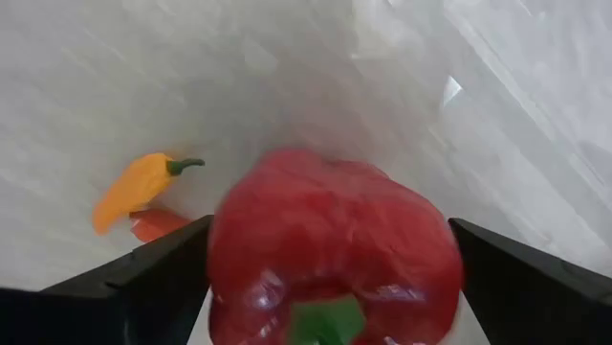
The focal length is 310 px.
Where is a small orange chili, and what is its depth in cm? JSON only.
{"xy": [134, 190], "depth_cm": 12.3}
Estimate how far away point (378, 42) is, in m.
0.11
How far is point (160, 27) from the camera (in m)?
0.10
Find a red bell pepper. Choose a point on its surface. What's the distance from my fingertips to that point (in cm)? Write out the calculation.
Where the fingertips would meet: pixel (336, 227), depth ~ 10.9 cm
Red bell pepper: pixel (334, 254), depth ~ 7.0 cm
Forward = object depth - fingertip depth = 7.0 - 10.9 = -3.9 cm
Right of the fingertips ~ -0.4 cm
Down from the fingertips ~ 0.0 cm
Straight-line distance = sqrt(forward**2 + right**2 + down**2) = sqrt((-3.9)**2 + (-0.4)**2 + 0.0**2) = 3.9 cm
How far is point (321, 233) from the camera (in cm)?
7.1
